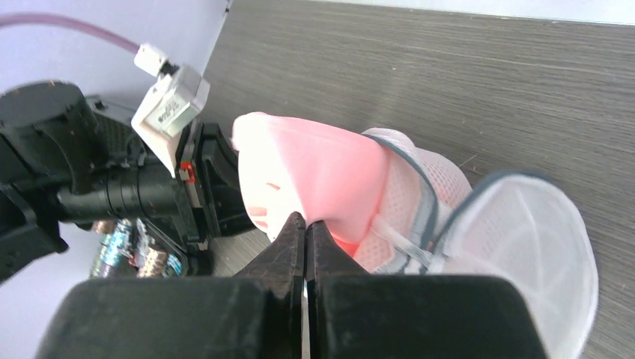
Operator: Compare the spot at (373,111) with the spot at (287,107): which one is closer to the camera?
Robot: The spot at (373,111) is closest.
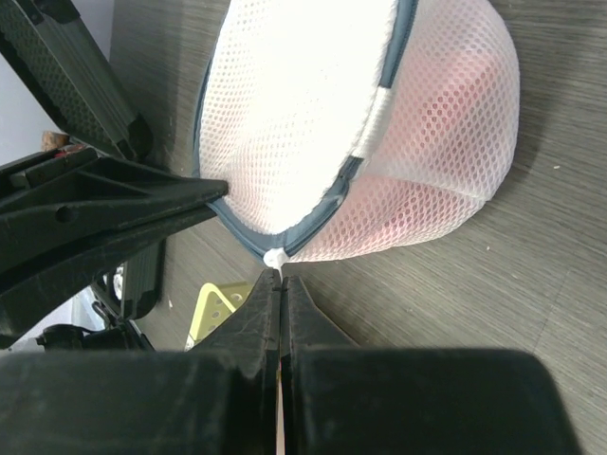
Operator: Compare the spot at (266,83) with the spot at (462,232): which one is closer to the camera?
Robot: The spot at (266,83) is closest.
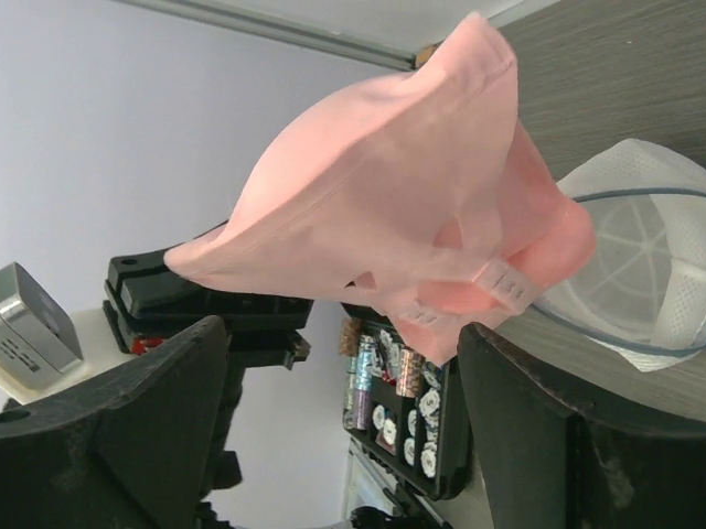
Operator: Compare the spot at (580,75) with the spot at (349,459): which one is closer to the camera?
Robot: The spot at (580,75) is closest.
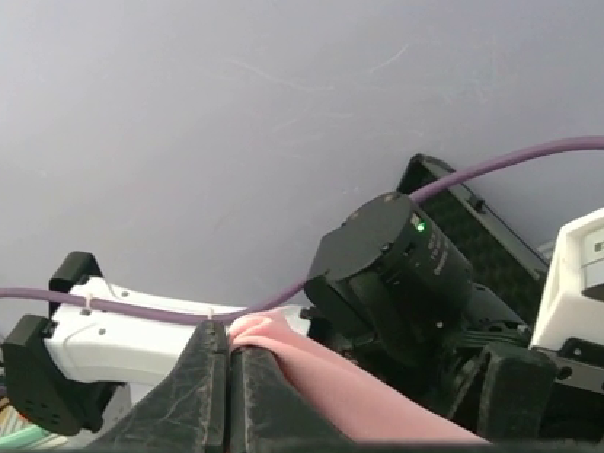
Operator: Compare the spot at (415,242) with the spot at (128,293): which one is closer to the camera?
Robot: The spot at (415,242) is closest.
